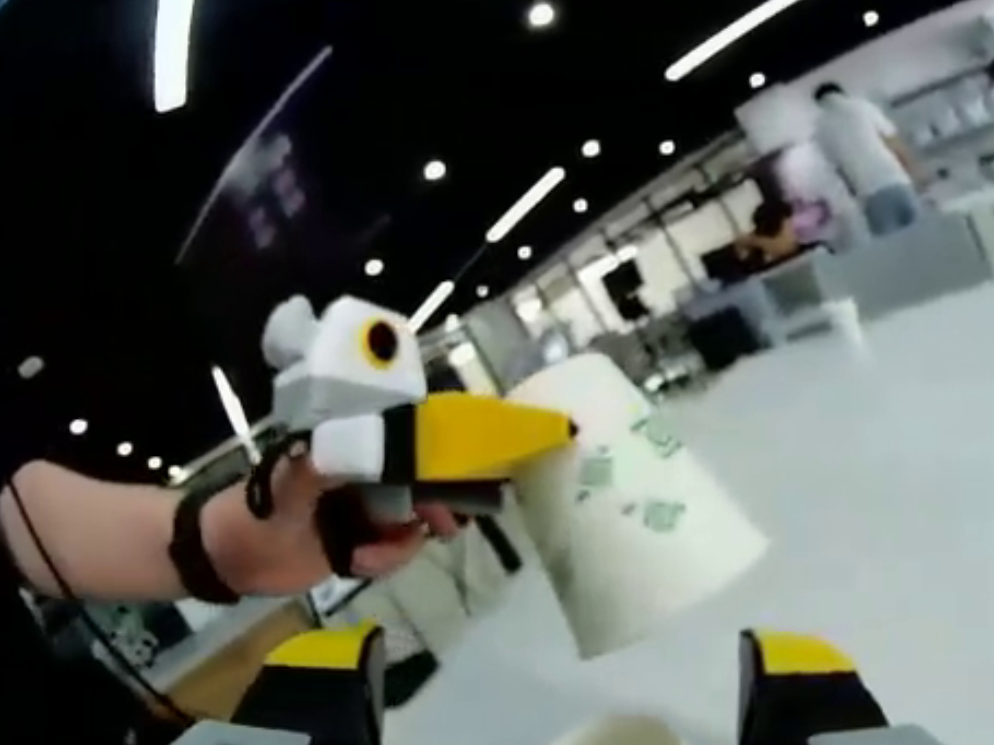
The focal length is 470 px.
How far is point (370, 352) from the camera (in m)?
0.215
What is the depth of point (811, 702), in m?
0.067
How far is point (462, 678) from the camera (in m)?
0.481
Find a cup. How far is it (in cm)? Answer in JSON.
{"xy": [636, 531], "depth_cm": 12.1}
